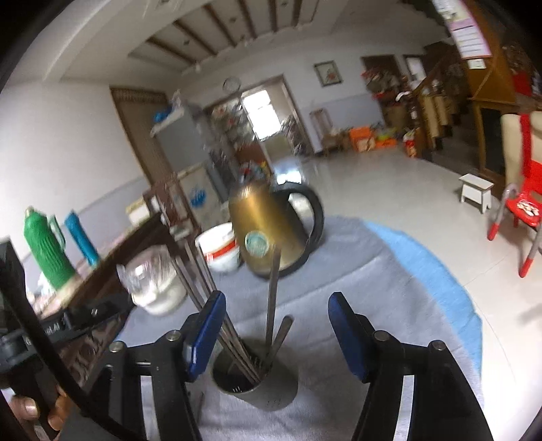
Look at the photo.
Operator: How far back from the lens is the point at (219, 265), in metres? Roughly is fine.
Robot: About 0.52 metres
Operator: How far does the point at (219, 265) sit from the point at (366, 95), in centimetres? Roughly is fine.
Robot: About 485 centimetres
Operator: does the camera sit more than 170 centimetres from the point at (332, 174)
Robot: Yes
